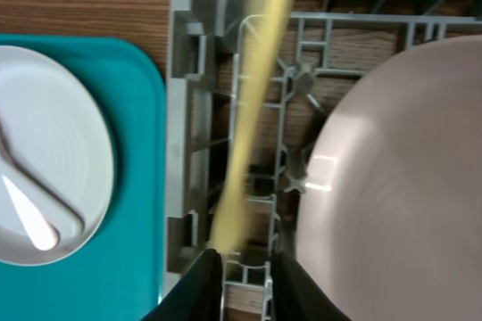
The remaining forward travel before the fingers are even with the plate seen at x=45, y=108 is 174 mm.
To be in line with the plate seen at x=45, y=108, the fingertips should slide 176 mm left.
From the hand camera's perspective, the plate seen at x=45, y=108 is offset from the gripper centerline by 8 mm up.
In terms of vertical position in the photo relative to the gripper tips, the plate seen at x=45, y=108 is further up.
